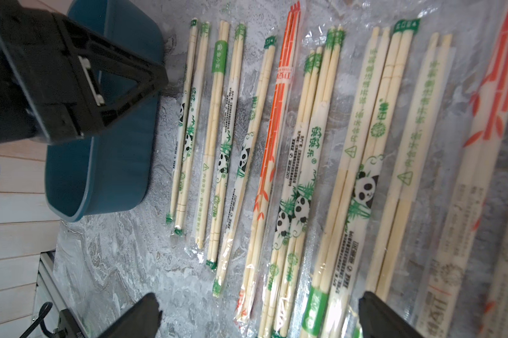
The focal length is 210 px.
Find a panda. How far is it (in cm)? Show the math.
Pixel: (365, 183)
Endpoints: (361, 204), (367, 176)
Apparent size = sqrt((367 - 361)**2 + (204 - 176)**2) = 29 px
Actual size ~ 1.6 cm
Depth = focal length * actual size / apparent size = 210 * 1.6 / 29 = 11.6 cm
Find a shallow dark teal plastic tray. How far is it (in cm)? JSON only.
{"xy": [98, 169], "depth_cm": 19.7}
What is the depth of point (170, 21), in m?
0.256
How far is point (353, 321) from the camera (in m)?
0.126
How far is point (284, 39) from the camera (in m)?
0.160
